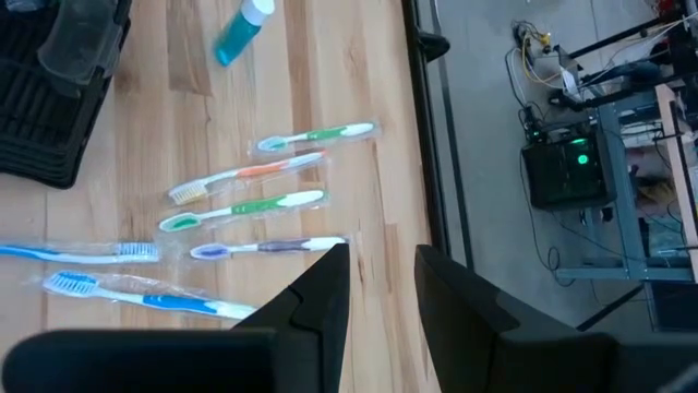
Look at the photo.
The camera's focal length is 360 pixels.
Determine the left-right offset of the blue toothbrush at (x=142, y=252) from the fingertips.
a. 18.1 cm to the left
b. 18.1 cm to the right
a.

What's the forward offset of the blue toothbrush at (x=142, y=252) from the fingertips along the tool axis?
a. 10.1 cm
b. 25.3 cm
c. 16.0 cm
c.

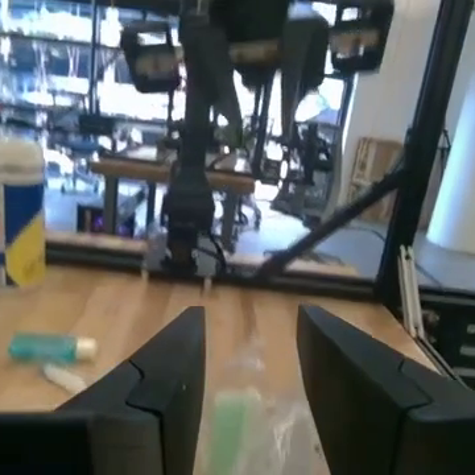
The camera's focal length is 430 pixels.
Determine the left-right offset of the small teal bottle from the fingertips.
a. 20.9 cm to the left
b. 20.9 cm to the right
a.

What's the forward offset of the small teal bottle from the fingertips along the tool axis?
a. 44.2 cm
b. 29.7 cm
b.

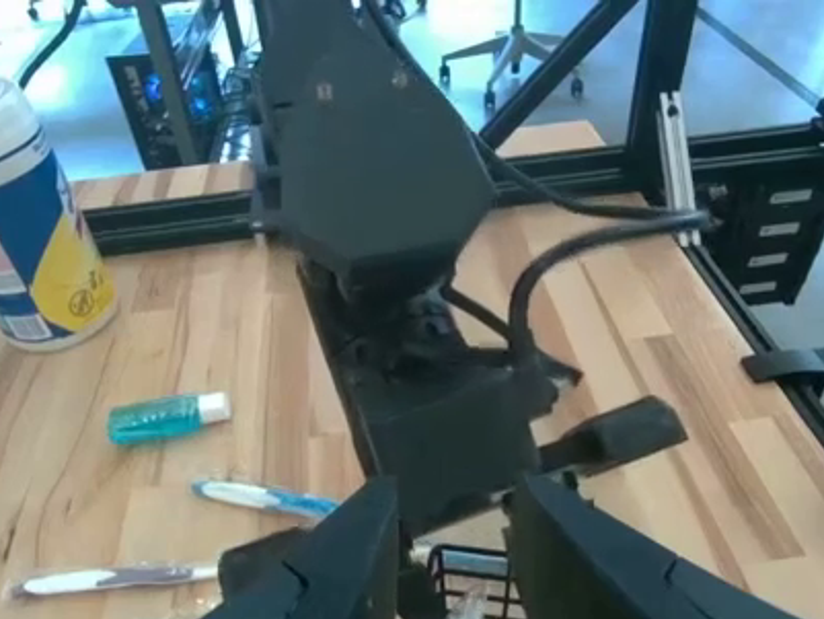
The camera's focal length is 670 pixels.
Determine the left-right offset of the small teal tube from the fingertips.
a. 19.8 cm to the right
b. 19.8 cm to the left
b.

What's the forward offset of the small teal tube from the fingertips along the tool axis?
a. 37.1 cm
b. 8.7 cm
c. 18.0 cm
a.

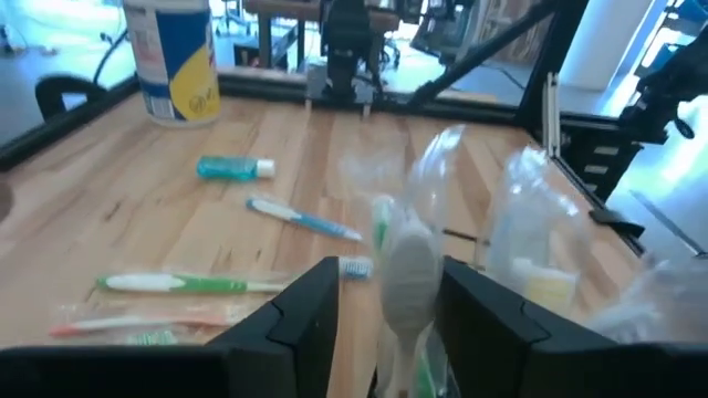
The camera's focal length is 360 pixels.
Determine the left-right offset of the white cap from the fingertips.
a. 12.5 cm to the right
b. 12.5 cm to the left
b.

What's the forward offset of the toothbrush at (x=281, y=211) from the fingertips along the tool axis?
a. 5.0 cm
b. 26.5 cm
c. 8.7 cm
d. 15.2 cm
b.

